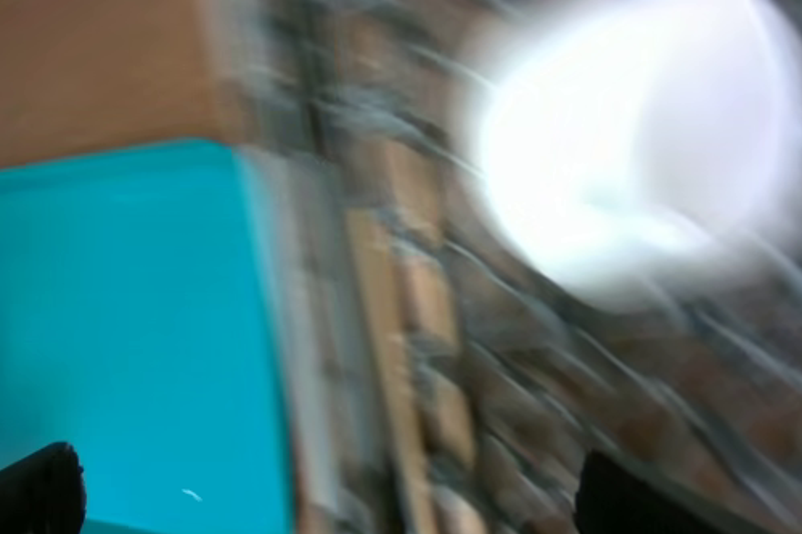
range to the teal tray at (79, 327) from gripper tips = 0.375 meters.
